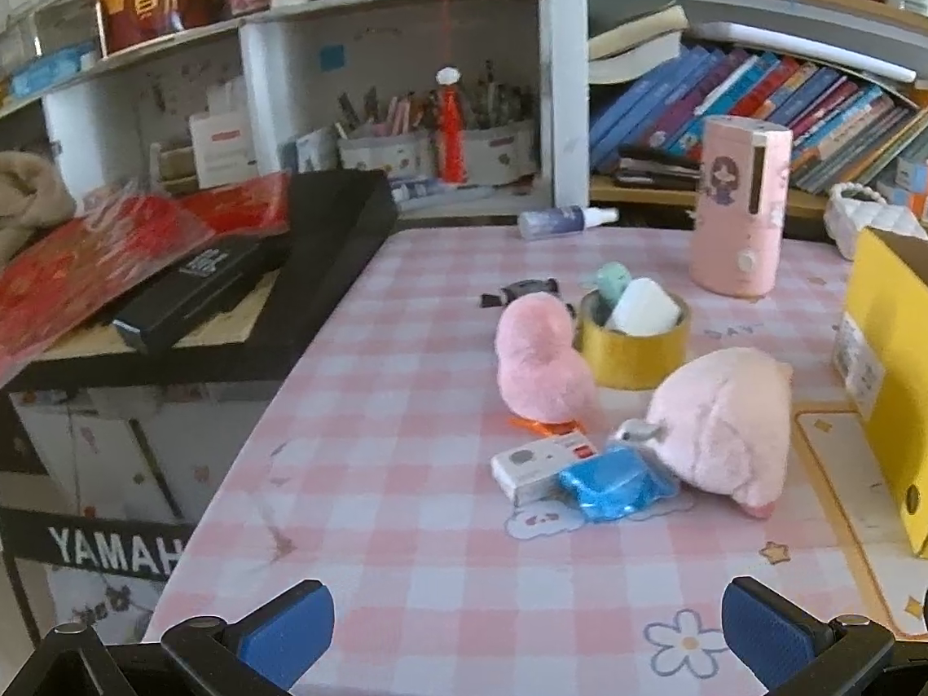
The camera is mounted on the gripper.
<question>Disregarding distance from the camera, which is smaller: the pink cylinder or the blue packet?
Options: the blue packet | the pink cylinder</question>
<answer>the blue packet</answer>
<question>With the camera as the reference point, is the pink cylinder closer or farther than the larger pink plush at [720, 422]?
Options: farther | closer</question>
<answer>farther</answer>
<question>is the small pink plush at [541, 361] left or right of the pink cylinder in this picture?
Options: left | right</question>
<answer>left</answer>
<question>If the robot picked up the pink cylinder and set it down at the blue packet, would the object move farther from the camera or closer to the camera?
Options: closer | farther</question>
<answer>closer</answer>
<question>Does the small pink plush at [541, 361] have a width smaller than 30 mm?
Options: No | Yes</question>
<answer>No</answer>
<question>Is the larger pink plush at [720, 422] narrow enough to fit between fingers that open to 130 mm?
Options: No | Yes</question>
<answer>Yes</answer>
